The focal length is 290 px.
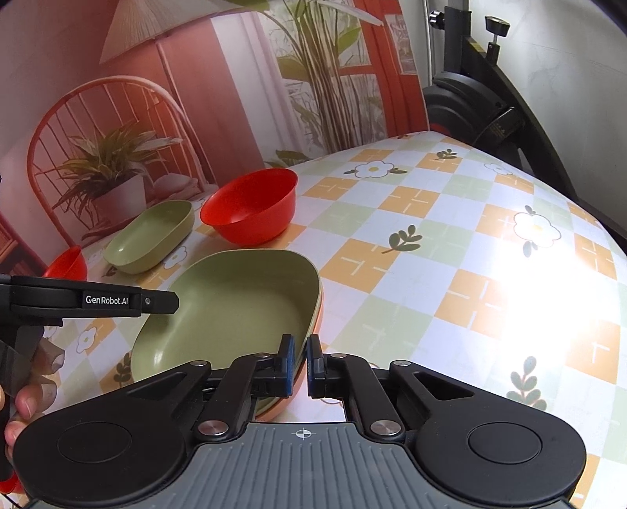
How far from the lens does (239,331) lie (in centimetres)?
19.1

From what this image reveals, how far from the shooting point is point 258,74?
1.571 ft

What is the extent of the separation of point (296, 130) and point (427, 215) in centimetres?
39.8

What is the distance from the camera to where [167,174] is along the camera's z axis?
1.880 feet

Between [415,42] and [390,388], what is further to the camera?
[415,42]

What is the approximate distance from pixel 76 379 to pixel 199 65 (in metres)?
0.555

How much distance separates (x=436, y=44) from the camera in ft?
2.272

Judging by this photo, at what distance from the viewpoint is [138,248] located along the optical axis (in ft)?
1.374

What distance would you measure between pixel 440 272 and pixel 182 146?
54.6 centimetres

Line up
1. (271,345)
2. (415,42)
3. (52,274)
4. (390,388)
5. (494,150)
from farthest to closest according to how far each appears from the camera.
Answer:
(415,42) → (494,150) → (52,274) → (271,345) → (390,388)

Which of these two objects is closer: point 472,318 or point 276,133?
point 472,318

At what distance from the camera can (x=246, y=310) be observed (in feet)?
0.659

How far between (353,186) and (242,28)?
1.293ft

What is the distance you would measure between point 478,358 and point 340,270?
0.143 m

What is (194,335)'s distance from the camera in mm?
199

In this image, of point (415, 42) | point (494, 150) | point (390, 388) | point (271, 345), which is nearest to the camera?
point (390, 388)

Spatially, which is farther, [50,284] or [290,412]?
[290,412]

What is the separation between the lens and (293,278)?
0.647ft

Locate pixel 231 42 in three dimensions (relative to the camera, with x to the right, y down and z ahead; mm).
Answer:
(-128, -438, 418)

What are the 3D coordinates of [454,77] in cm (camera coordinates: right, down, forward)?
(36.8, -46.3, 50.6)

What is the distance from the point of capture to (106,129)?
1.488ft

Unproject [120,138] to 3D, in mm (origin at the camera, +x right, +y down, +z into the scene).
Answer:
(-370, -278, 480)

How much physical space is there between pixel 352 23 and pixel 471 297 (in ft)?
1.880
